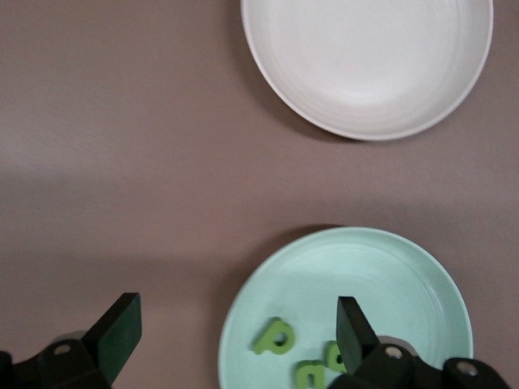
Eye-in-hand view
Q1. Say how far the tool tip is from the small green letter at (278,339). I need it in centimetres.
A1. Straight-line range from the fingertips to the small green letter at (278,339): 12.0 centimeters.

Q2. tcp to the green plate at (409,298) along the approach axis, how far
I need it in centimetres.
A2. The forward distance from the fingertips along the gripper's axis to the green plate is 10.5 centimeters.

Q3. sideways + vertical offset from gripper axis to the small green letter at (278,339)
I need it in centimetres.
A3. The sideways and vertical offset from the gripper's axis to the small green letter at (278,339) is 2.4 centimeters to the right and 6.9 centimeters down.

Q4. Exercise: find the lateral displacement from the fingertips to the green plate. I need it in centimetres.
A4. Lining my fingers up with the green plate takes a sideways move of 13.3 centimeters to the right.

